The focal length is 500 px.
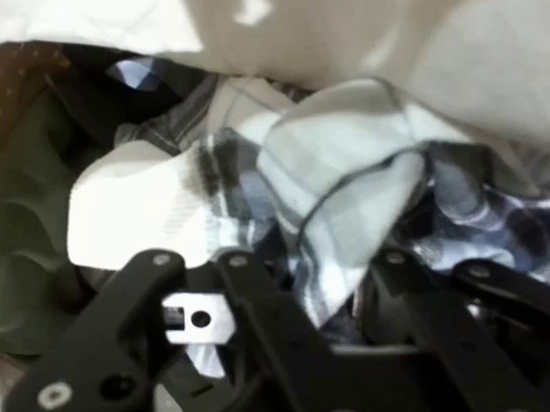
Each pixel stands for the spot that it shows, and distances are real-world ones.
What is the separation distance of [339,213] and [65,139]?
196 millimetres

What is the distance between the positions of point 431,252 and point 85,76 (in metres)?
0.24

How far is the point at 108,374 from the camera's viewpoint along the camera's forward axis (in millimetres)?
87

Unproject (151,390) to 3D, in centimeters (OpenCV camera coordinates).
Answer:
(-2.3, 3.4, 9.2)

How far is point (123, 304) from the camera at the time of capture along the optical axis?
106mm

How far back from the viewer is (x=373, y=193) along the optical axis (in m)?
0.14

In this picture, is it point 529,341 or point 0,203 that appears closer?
point 529,341

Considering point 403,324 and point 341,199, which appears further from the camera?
point 341,199

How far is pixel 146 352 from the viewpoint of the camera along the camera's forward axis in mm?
94

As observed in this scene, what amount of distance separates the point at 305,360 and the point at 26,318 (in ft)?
0.68

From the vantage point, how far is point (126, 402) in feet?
0.27

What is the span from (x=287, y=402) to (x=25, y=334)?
0.22 meters

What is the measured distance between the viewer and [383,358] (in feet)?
0.32

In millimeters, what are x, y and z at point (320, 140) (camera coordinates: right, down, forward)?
(12, -18, 138)

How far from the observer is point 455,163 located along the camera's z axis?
0.454ft

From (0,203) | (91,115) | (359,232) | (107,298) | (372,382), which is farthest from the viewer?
(91,115)

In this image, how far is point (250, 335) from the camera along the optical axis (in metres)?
0.10
